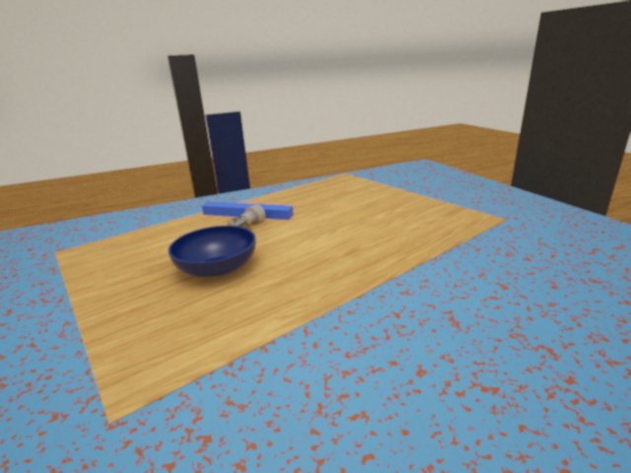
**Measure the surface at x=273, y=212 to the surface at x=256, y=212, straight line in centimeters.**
3.1 centimetres

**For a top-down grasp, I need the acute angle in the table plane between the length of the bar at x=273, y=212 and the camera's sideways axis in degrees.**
15 deg

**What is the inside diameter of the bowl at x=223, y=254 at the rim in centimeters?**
8.2 centimetres

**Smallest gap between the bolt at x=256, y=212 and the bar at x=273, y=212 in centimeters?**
0.7 centimetres

